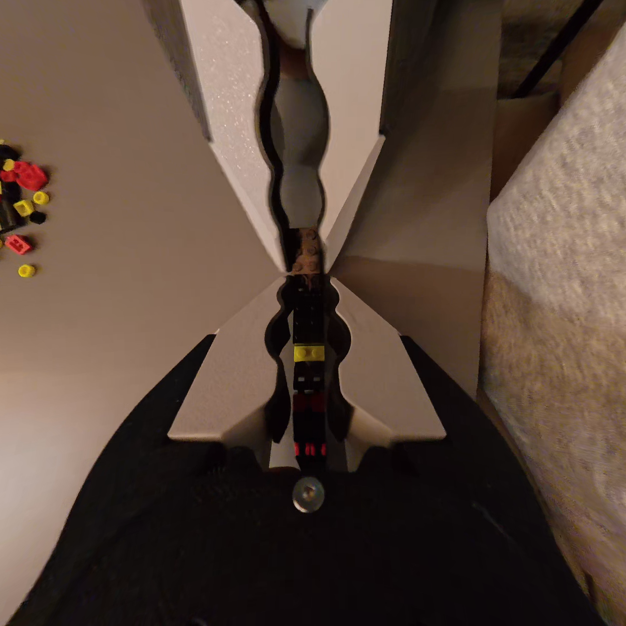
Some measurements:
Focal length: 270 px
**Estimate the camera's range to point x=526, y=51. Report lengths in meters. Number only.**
0.895

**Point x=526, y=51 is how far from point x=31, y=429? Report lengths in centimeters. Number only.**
149.3

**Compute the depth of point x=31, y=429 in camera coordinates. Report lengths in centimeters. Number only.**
15.6

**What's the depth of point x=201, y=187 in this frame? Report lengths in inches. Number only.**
6.5

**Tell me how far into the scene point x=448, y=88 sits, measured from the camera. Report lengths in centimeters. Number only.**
16.1

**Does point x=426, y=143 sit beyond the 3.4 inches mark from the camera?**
Yep

